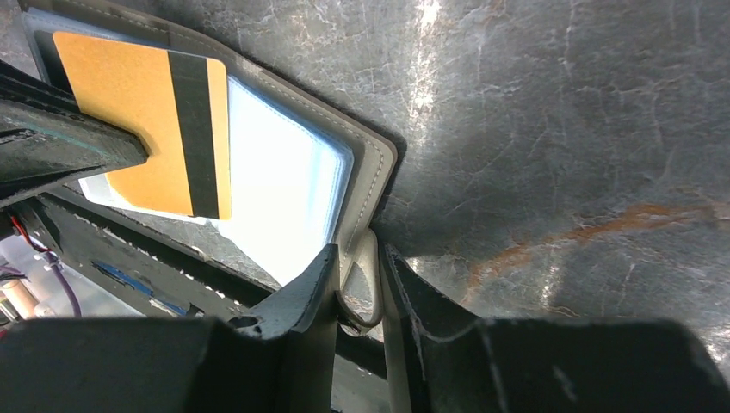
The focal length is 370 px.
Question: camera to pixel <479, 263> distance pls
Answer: 0.131 m.

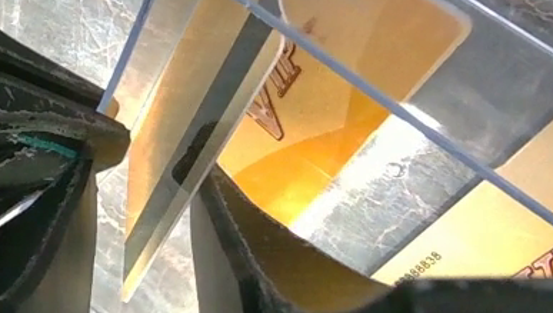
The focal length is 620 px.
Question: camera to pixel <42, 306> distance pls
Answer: 0.068 m.

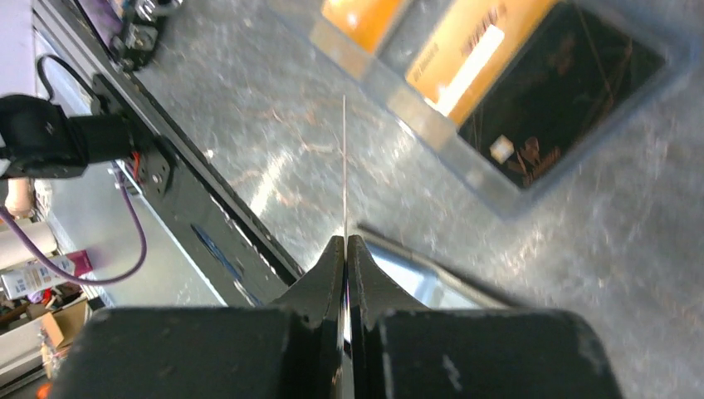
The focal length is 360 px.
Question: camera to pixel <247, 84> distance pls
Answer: 0.341 m.

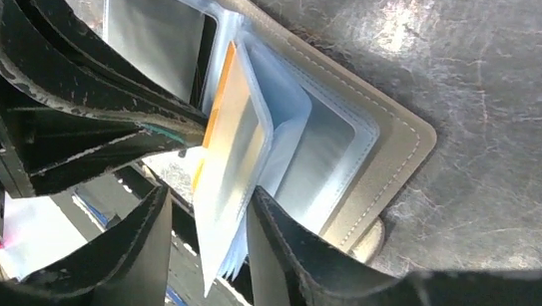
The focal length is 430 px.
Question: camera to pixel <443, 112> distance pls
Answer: 0.133 m.

